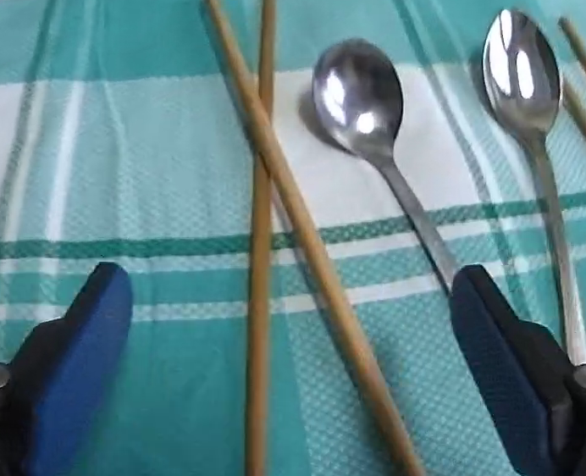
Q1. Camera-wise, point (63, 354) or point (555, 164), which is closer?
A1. point (63, 354)

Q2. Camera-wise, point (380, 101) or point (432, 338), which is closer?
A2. point (432, 338)

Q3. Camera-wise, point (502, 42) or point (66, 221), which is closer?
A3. point (66, 221)

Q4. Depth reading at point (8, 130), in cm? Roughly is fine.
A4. 18

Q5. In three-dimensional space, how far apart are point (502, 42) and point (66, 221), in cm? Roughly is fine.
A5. 19

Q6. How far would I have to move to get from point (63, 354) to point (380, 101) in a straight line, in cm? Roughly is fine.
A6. 15

